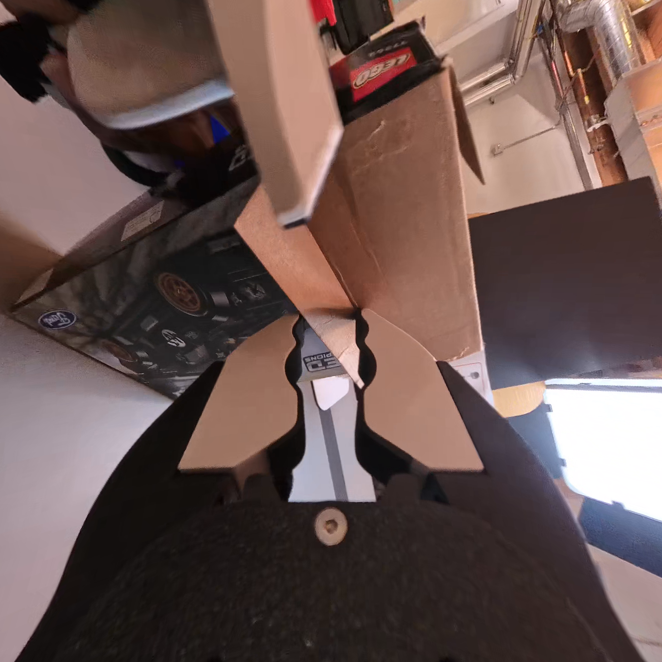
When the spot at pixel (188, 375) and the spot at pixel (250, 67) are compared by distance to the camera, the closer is the spot at pixel (250, 67).
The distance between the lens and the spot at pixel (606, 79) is 278.5 cm.
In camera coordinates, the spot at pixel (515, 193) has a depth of 396.1 cm.
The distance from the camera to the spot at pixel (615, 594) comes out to 342.0 cm.
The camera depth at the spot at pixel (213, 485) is 6.0 cm.
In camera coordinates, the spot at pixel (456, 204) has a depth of 9.9 cm.
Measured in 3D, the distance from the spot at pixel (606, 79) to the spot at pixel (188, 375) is 462.7 cm.
